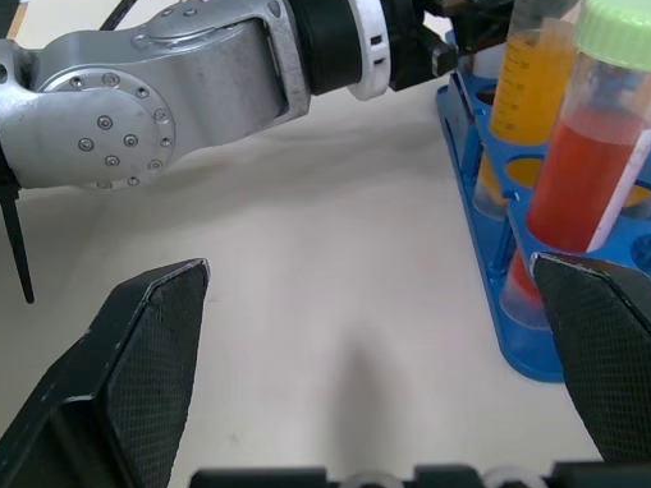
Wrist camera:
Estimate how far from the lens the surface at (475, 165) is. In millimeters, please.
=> Approx. 254 millimeters.
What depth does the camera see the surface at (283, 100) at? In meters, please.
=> Approx. 0.228 meters.
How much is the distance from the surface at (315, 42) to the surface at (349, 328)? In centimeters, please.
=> Approx. 11.9 centimeters.
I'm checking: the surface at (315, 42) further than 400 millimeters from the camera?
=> No.
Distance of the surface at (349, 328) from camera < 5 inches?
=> No.
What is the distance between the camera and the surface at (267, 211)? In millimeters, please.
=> Approx. 256 millimeters.
